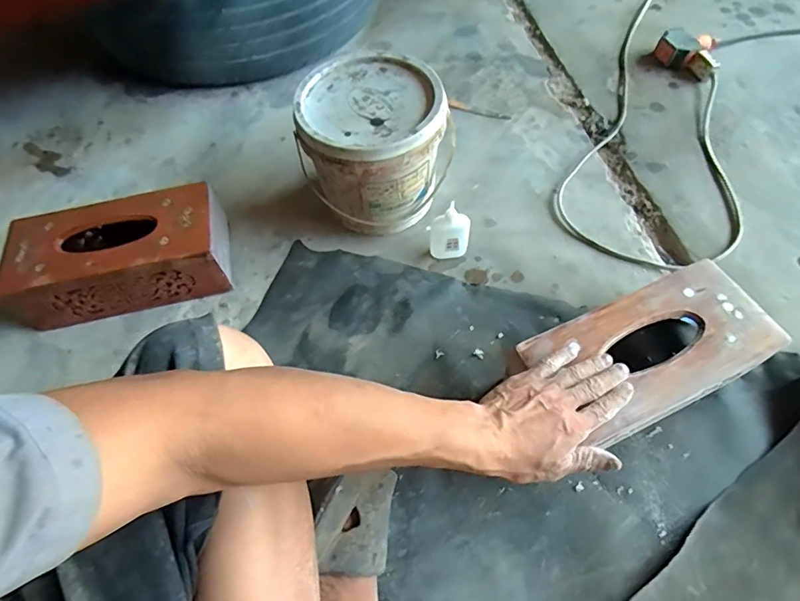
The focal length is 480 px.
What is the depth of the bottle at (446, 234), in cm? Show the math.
Edges: (451, 201), (451, 259)
Real size ≈ 7.9 cm
Size in pixels = 259 − 201 = 58 px
Depth = focal length × real size ÷ size in pixels = 480 × 7.9 ÷ 58 = 65.4 cm
